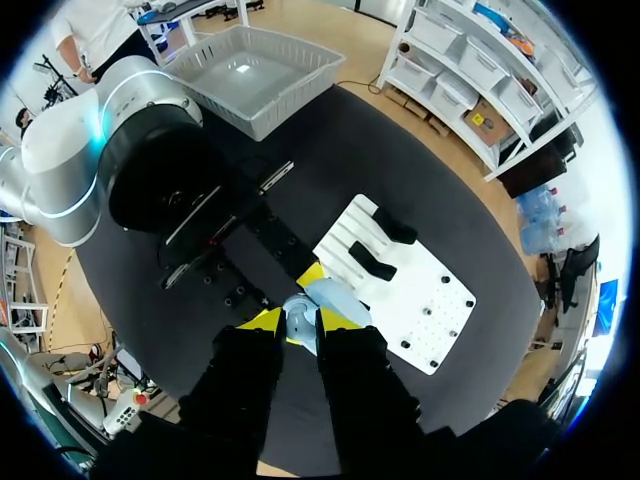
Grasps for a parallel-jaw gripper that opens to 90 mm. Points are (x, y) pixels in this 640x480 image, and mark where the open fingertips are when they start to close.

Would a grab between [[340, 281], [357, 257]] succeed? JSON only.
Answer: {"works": false, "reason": "finger_hits_object"}

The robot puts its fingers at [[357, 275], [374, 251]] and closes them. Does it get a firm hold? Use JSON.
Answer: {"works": true}

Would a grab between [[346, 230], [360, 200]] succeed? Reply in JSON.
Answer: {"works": false, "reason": "misses"}

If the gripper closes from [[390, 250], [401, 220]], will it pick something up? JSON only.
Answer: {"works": true}

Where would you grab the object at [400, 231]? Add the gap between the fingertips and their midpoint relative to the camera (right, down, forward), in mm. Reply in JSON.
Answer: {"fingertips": [[378, 250], [399, 212]], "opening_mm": 68, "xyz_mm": [118, -3, 289]}

